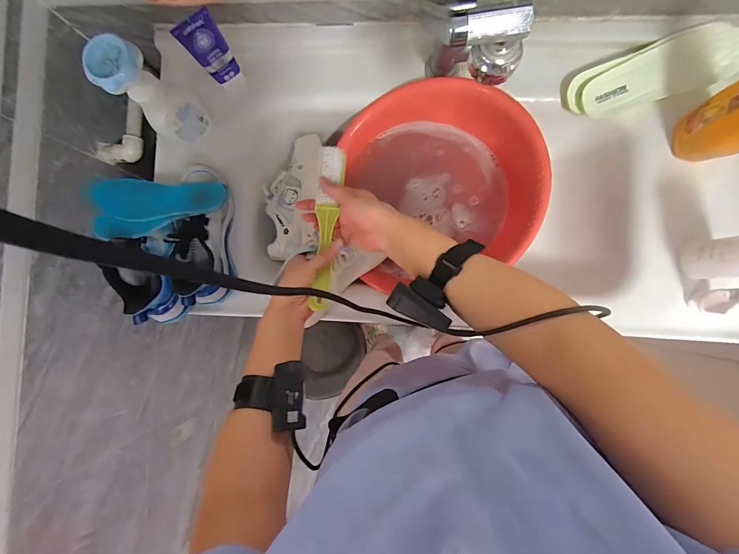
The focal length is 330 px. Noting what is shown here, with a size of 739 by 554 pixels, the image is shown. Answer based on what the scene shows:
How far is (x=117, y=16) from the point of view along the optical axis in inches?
22.57

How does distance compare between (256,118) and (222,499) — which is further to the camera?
(256,118)

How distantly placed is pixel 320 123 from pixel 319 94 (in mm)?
51

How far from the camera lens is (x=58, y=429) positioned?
0.586 metres

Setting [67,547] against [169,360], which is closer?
[67,547]

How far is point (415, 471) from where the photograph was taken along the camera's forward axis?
253 mm

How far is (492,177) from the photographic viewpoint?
60.3cm

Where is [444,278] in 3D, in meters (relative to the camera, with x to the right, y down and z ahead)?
(0.079, 0.001, 0.350)

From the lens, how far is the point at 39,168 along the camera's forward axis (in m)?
0.562

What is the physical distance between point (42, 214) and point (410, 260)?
2.114 ft

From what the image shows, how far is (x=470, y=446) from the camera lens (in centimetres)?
26.2

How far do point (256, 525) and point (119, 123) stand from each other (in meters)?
0.793

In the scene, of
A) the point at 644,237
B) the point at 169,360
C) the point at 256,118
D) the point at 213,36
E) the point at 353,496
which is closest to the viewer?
the point at 353,496

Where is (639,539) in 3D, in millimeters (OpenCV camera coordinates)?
(133, 129, 162)

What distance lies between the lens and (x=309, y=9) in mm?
530

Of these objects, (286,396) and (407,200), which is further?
(407,200)

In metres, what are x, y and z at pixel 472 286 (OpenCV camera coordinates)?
(0.103, 0.009, 0.328)

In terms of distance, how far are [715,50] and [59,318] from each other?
1189mm

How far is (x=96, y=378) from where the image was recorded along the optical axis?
0.671 meters

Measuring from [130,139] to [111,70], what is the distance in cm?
27.8

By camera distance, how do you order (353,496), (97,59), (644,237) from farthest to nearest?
(644,237), (97,59), (353,496)

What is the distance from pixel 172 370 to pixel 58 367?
0.350 meters

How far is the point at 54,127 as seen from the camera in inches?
23.06
